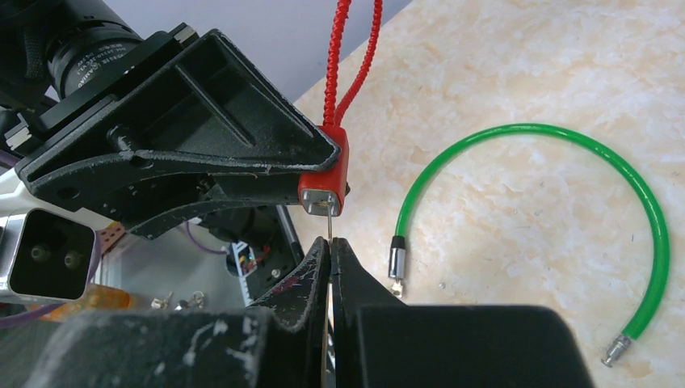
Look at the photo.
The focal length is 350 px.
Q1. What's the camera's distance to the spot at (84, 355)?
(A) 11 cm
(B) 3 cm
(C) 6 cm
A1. (B) 3 cm

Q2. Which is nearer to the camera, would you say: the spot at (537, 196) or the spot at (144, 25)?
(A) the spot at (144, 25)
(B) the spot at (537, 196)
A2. (B) the spot at (537, 196)

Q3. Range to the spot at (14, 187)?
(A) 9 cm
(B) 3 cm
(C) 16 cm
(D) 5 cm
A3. (C) 16 cm

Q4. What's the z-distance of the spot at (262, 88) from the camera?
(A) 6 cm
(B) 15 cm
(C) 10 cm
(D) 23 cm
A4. (B) 15 cm

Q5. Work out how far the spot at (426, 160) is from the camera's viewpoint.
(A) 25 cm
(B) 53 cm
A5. (B) 53 cm

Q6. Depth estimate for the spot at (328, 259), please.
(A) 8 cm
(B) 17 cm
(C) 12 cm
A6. (C) 12 cm

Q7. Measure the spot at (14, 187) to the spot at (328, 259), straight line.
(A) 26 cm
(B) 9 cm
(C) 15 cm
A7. (C) 15 cm

